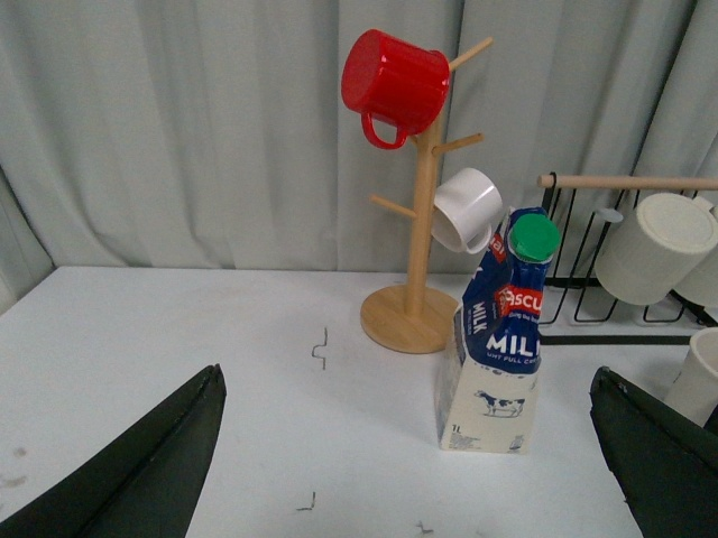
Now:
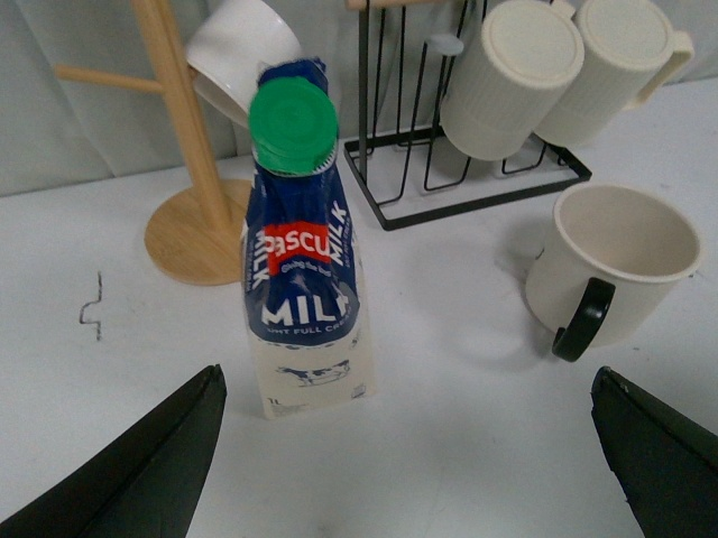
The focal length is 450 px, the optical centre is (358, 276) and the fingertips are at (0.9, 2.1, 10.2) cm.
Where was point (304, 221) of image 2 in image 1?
[529, 289]
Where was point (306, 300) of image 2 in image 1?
[517, 339]
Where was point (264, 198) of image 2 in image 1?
[510, 270]
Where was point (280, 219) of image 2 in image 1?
[516, 285]
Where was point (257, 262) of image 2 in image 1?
[476, 320]
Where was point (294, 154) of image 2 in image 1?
[536, 249]
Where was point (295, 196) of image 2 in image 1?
[528, 273]
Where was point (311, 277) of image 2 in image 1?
[523, 324]
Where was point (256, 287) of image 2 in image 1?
[476, 332]
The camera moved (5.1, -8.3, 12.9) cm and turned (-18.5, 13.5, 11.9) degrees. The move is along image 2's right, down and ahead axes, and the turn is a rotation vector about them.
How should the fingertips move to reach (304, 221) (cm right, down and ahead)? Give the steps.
In image 1: (529, 289)
Lens distortion: small
Without the rotation = (529, 289) rotated by (18.5, -13.5, -11.9) degrees = (405, 119)
Disparity in y = 119 - 221 = -102 px
Pixels from centre = 119 - 276 = -157 px
Depth = (focal length × move down - pixels from centre × move ahead) / disparity = (450 × (-8.3) - (-157) × 12.9) / (-102) = (-3735 - (-2025.3)) / (-102) = -1709.7 / (-102) = 16.8 cm
Right of the camera = (x - centre x) × depth / focal length = (304 - 358) × 16.8 / 450 = -2.0 cm
Down from the camera = (y - centre y) × depth / focal length = (221 - 276) × 16.8 / 450 = -2.1 cm
From the fingertips = (right, down, depth) - fingertips = (-2.0, -2.1, 16.8) - (0.9, 2.1, 10.2) = (-2.9, -4.2, 6.6) cm
Would the fingertips close on that exact spot? no
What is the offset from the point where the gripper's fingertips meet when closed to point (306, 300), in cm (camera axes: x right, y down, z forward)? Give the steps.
In image 1: (517, 339)
Lens distortion: small
Without the rotation = (517, 339) rotated by (18.5, -13.5, -11.9) degrees = (401, 171)
Disparity in y = 171 - 300 = -129 px
Pixels from centre = 171 - 276 = -105 px
Depth = (focal length × move down - pixels from centre × move ahead) / disparity = (450 × (-8.3) - (-105) × 12.9) / (-129) = (-3735 - (-1354.5)) / (-129) = -2380.5 / (-129) = 18.5 cm
Right of the camera = (x - centre x) × depth / focal length = (306 - 358) × 18.5 / 450 = -2.1 cm
Down from the camera = (y - centre y) × depth / focal length = (300 - 276) × 18.5 / 450 = 1.0 cm
From the fingertips = (right, down, depth) - fingertips = (-2.1, 1.0, 18.5) - (0.9, 2.1, 10.2) = (-3.0, -1.1, 8.3) cm
Would the fingertips close on that exact spot? no
